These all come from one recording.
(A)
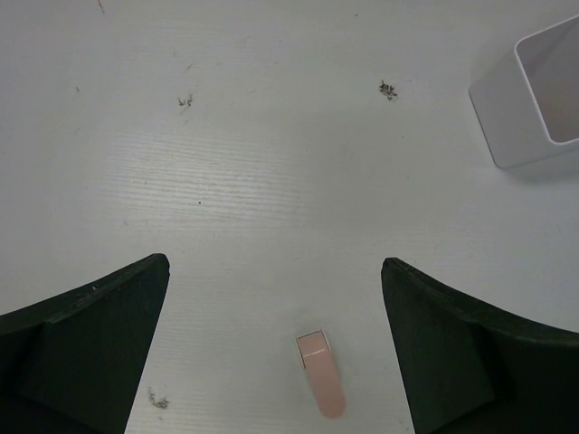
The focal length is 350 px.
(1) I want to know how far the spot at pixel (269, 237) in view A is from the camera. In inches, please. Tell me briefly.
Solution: Depth: 12.7 inches.
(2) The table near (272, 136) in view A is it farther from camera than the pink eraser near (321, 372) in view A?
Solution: yes
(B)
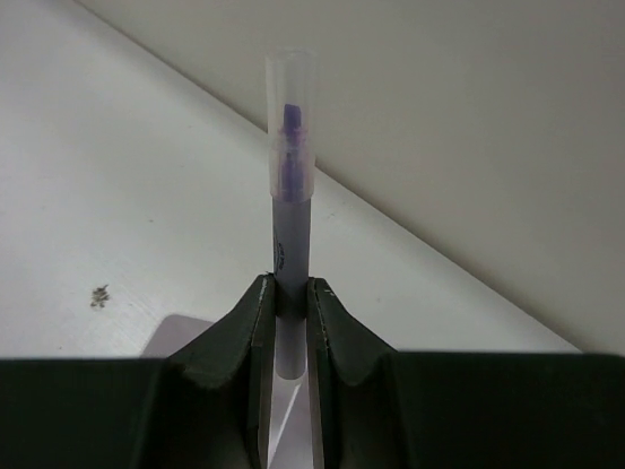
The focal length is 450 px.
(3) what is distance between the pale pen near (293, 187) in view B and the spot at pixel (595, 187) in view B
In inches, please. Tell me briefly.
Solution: 11.8 inches
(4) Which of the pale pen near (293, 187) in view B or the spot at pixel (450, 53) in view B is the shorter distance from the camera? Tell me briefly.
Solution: The nearer one is the pale pen near (293, 187) in view B.
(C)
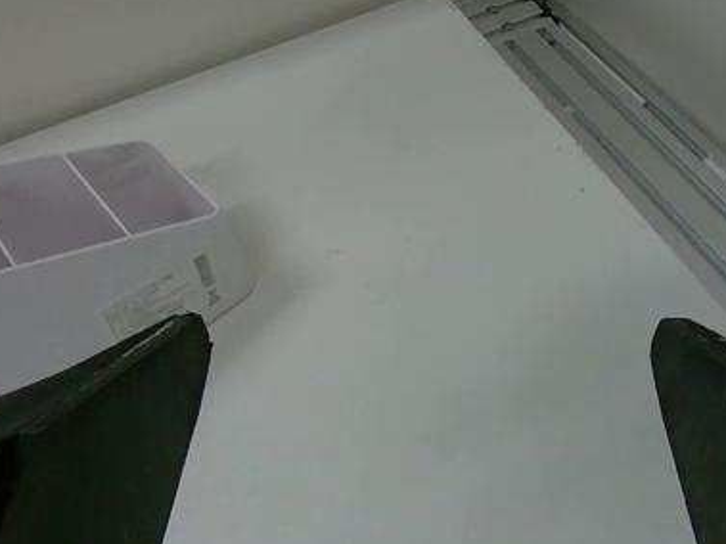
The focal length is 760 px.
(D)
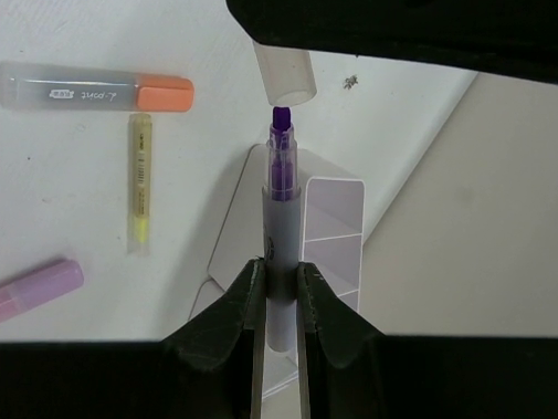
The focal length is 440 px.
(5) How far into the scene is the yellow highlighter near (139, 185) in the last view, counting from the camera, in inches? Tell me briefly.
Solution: It's about 12.4 inches away.
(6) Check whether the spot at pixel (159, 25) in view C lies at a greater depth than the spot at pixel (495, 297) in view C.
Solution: yes
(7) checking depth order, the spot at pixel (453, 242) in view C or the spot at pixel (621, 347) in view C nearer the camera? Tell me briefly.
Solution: The closer one is the spot at pixel (621, 347) in view C.
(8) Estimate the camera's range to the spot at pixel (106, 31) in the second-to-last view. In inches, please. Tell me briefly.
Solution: 22.9 inches or so.
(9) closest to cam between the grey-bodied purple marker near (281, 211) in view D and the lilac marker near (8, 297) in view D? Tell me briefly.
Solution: The grey-bodied purple marker, by the look of it.
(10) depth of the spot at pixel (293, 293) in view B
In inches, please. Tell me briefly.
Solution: Looks like 5.4 inches.
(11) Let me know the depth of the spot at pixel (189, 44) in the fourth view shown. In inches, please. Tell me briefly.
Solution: I'd estimate 11.6 inches.
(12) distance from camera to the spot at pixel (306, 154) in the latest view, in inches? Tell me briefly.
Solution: The spot at pixel (306, 154) in the latest view sits about 16.7 inches away.
